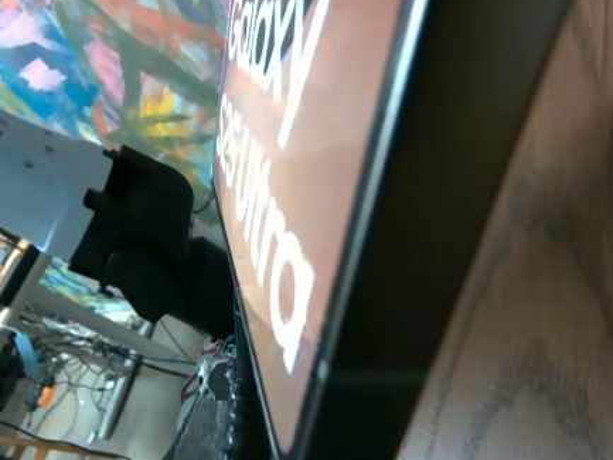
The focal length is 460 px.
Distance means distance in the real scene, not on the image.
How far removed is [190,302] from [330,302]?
0.928ft

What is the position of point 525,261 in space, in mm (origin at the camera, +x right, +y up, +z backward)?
(111, -16, -252)

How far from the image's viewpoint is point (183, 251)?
0.30 metres

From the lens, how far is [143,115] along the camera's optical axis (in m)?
1.14

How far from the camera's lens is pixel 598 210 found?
239 millimetres

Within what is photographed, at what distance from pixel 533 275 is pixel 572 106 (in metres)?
0.11

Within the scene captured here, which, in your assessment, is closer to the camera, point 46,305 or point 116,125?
point 116,125

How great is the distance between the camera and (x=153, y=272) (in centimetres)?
28.1

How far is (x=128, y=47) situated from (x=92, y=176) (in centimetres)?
81.8

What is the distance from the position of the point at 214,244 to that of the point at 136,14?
736 mm

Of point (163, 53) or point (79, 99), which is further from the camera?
point (79, 99)

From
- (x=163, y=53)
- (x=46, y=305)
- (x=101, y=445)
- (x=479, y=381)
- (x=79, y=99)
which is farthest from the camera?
(x=101, y=445)

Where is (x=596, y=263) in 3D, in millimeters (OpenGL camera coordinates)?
(130, -15, -227)

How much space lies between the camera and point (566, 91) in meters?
0.29

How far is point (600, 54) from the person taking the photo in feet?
0.94

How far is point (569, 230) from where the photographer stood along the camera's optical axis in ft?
0.80

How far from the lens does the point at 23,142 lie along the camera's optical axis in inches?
9.45

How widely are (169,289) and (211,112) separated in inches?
33.87

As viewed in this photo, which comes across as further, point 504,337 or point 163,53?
point 163,53

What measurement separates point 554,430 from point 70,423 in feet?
10.51

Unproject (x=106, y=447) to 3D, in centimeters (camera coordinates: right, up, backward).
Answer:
(-101.6, -111.2, -223.0)

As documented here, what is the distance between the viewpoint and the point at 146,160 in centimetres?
29.3

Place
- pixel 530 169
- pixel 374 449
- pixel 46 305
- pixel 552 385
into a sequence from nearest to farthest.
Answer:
1. pixel 374 449
2. pixel 552 385
3. pixel 530 169
4. pixel 46 305
